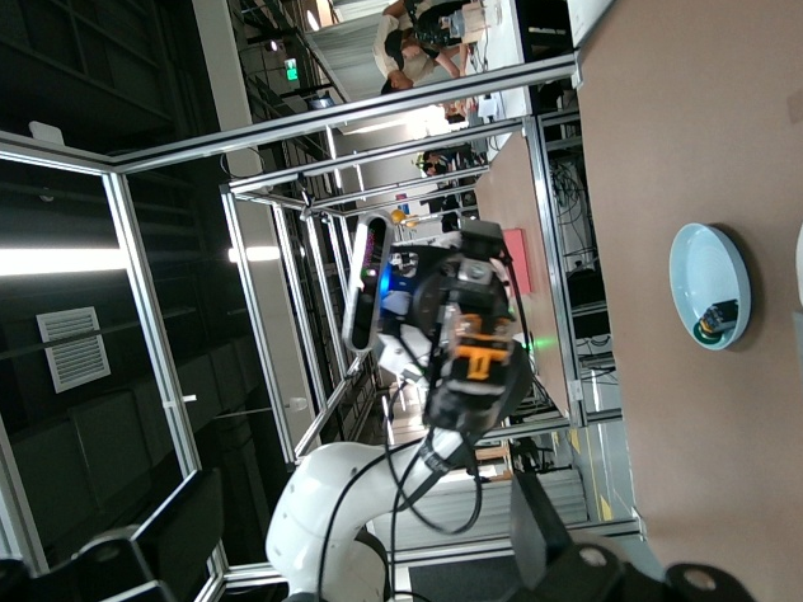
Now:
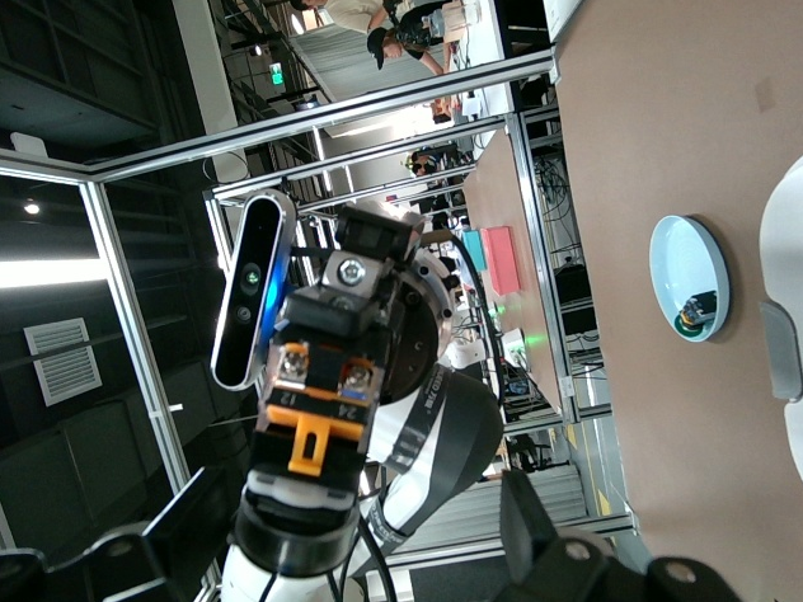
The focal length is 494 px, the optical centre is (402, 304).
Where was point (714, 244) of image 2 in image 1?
[737, 253]
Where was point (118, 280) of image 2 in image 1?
[137, 270]
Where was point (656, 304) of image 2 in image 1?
[674, 311]
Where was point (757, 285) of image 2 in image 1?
[783, 295]
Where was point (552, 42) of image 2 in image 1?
[575, 47]
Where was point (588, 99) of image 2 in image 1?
[611, 105]
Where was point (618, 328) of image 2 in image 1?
[633, 333]
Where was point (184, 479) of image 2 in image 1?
[193, 468]
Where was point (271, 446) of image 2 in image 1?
moved
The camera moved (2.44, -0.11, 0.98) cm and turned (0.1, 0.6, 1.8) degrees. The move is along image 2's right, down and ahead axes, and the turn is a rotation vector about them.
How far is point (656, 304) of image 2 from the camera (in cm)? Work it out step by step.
Match in image 1: (674, 311)
Lens distortion: small
Without the rotation = (674, 311) rotated by (-0.1, -0.6, -1.8) degrees = (667, 303)
Disparity in x = 667 − 656 = 11 px
Pixels from centre = 667 − 402 = 265 px
Depth = (focal length × move right − pixels from centre × move ahead) ÷ disparity = (494 × 2.44 − 265 × 0.98) ÷ 11 = (1205.36 − 259.7) ÷ 11 = 945.66 ÷ 11 = 86.0 cm
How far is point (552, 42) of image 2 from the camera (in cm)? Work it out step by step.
Match in image 1: (575, 47)
Lens distortion: small
Without the rotation = (575, 47) rotated by (-0.1, -0.6, -1.8) degrees = (561, 44)
Disparity in x = 561 − 552 = 9 px, too small to triangulate
Depth by eye ≈ 110.6 cm
